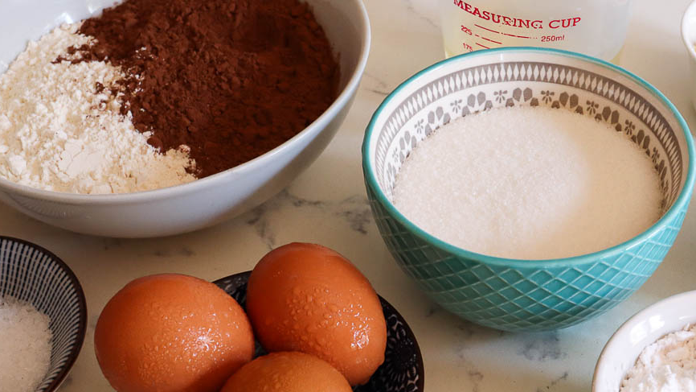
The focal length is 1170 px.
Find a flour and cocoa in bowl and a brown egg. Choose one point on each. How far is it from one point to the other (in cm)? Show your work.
Flour and cocoa in bowl: pixel (158, 90), depth ≈ 49.1 cm
Brown egg: pixel (171, 341), depth ≈ 39.7 cm
Offset in the image plane ≈ 10.2 cm
Depth offset = 49.1 − 39.7 = 9.4 cm
Total distance = √(offset in the image plane² + depth offset²) = √(10.2² + 9.4²) = 13.9 cm
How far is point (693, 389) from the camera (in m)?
0.399
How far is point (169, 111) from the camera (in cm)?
48.5
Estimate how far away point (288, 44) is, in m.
0.535
